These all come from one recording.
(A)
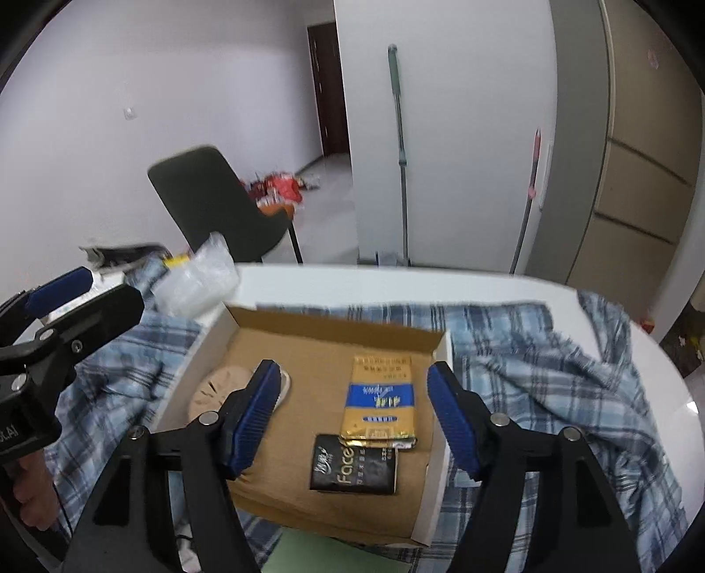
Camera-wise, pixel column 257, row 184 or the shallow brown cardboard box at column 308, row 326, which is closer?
The shallow brown cardboard box at column 308, row 326.
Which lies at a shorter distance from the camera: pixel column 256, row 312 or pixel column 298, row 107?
Pixel column 256, row 312.
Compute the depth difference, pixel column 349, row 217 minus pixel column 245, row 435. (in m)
2.08 metres.
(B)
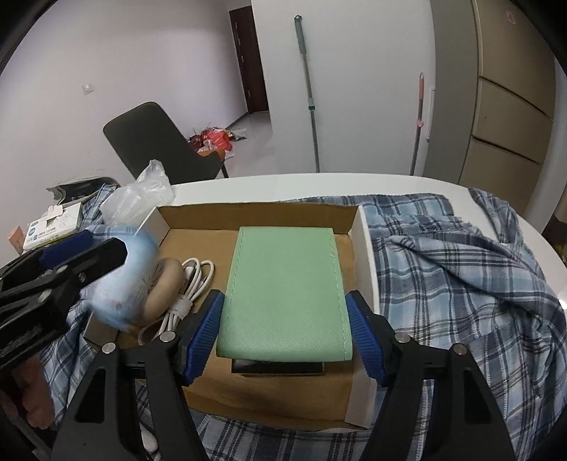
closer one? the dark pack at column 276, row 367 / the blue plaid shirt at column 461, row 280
The dark pack.
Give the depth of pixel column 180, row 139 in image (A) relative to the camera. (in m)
1.42 metres.
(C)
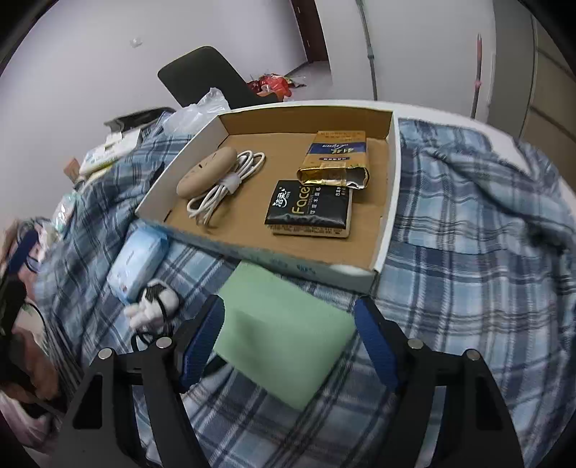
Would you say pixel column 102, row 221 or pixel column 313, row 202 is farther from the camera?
Pixel column 102, row 221.
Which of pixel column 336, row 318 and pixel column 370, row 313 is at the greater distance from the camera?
Pixel column 336, row 318.
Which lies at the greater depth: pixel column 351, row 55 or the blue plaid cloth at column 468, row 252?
Pixel column 351, row 55.
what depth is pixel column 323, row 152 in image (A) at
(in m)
3.70 metres.
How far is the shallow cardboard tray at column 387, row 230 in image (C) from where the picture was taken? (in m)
0.12 metres.
